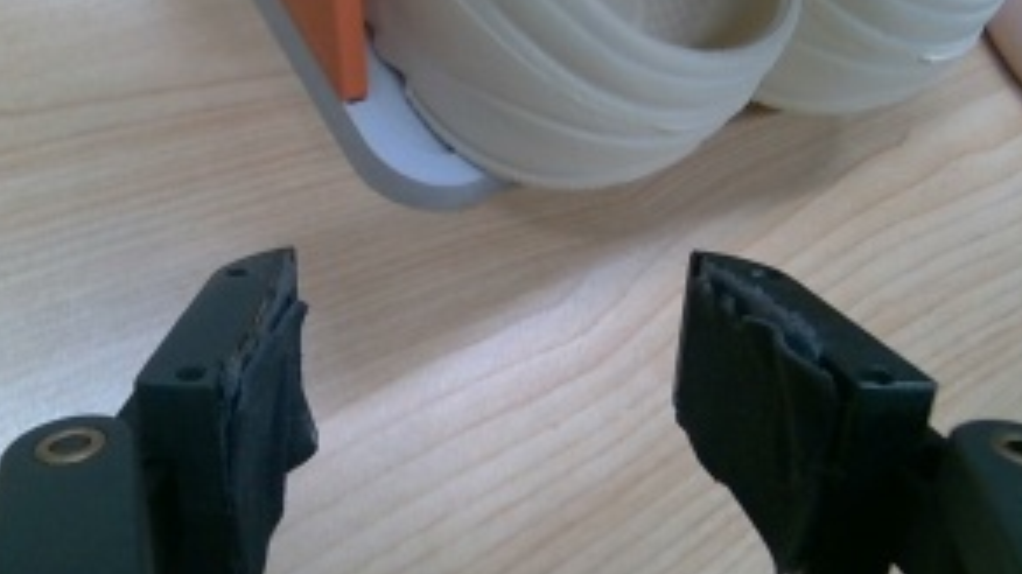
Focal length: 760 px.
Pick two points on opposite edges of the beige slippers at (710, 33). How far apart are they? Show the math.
True size: about 16.3 cm
Endpoints: (376, 33), (981, 33)
Size in the image = 981 - 376 = 605 px
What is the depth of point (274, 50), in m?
0.201
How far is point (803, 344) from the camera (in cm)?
8.1
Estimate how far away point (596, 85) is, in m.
0.157
